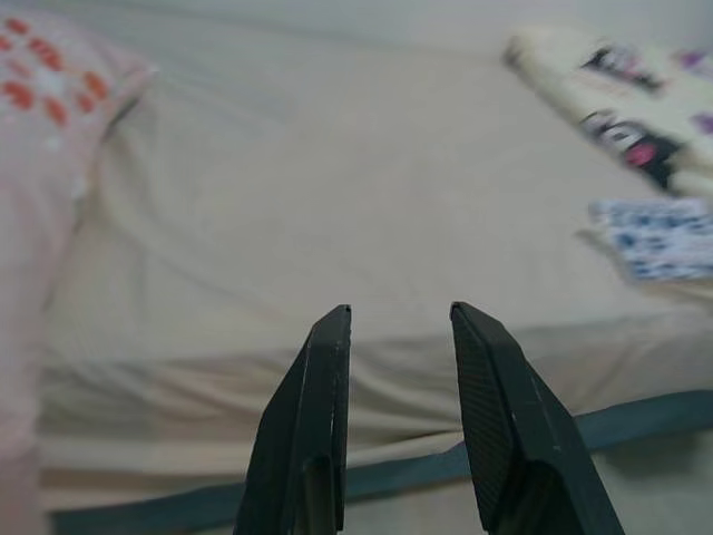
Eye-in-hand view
1. Next, the distance between the spot at [79, 50] and the spot at [685, 512].
Options: 65.3 cm | 19.3 cm | 120.1 cm | 35.6 cm
120.1 cm
2. Estimate the distance between the camera and the spot at [79, 50].
Options: 33.7 cm | 49.8 cm
49.8 cm
3. I want to know how far the spot at [95, 97] is from the camera.
Options: 47.5 cm | 23.1 cm
47.5 cm
4. Compared with the spot at [685, 512], is the spot at [172, 118] closer to the camera?
Options: No | Yes
Yes
